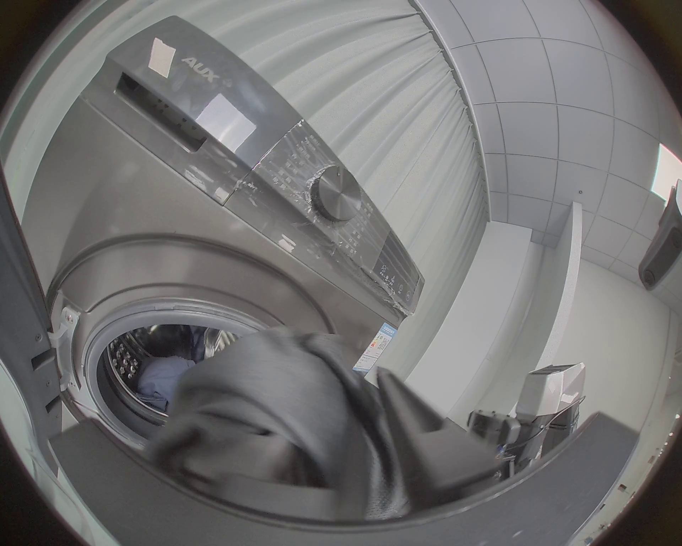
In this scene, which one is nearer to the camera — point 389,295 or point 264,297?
point 264,297

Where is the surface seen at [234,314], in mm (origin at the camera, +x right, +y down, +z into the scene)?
(-115, 46, 178)

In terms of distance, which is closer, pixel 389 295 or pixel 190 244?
pixel 190 244

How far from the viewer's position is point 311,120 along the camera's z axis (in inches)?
24.93

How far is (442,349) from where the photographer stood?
2012 millimetres

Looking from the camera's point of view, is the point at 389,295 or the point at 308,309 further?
the point at 389,295

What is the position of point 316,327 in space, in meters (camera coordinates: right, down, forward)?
(-0.034, 0.078, 0.250)

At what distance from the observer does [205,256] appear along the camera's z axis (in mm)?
148

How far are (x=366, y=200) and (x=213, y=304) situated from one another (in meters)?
0.219

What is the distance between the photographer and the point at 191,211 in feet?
0.406

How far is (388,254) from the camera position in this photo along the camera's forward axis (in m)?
0.277

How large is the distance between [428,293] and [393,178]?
111.1 cm

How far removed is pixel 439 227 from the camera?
1.380 m

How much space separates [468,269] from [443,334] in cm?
93.3

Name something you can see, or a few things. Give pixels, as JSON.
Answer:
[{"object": "garment", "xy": [269, 406]}]

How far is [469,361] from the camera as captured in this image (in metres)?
1.760

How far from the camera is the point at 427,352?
2102 mm

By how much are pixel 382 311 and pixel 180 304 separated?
28.7 centimetres
